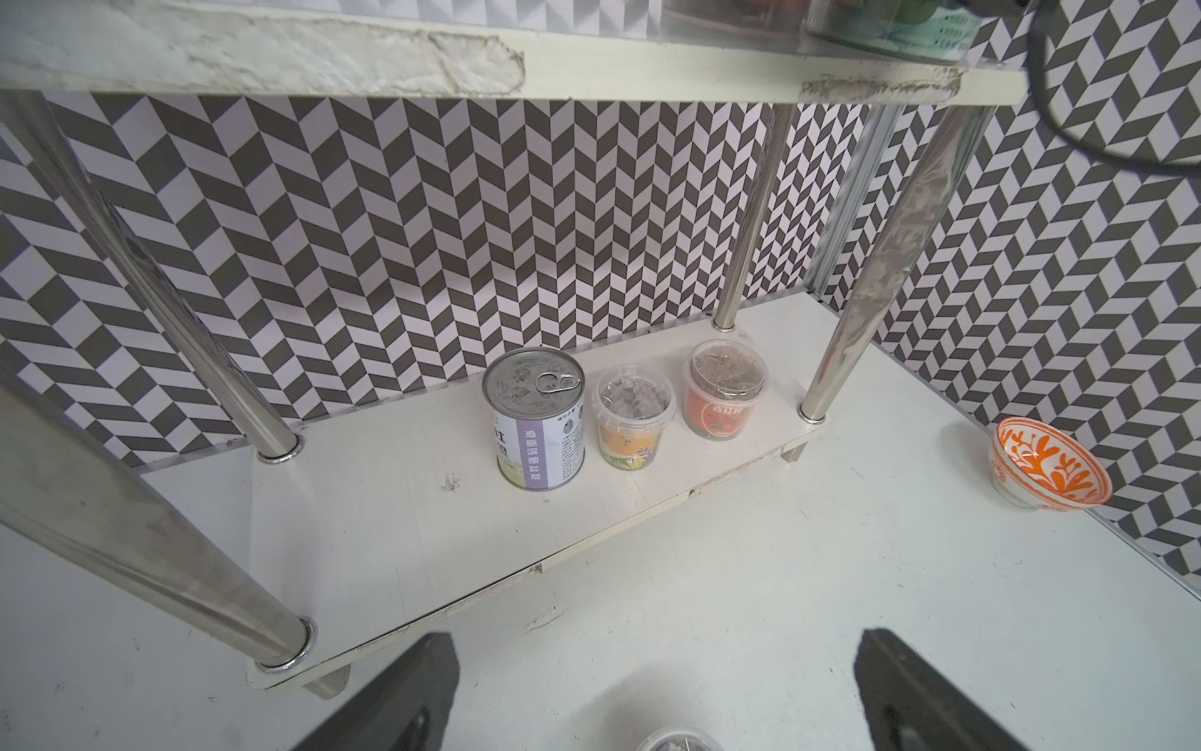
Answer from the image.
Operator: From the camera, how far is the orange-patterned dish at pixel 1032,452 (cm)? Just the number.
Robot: 50.2
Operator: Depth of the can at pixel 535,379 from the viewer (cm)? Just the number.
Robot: 31.5
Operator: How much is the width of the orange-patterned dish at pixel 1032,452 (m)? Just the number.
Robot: 0.121
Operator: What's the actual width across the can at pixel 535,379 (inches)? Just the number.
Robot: 2.5
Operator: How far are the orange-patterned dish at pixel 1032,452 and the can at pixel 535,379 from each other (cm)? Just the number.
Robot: 58.2
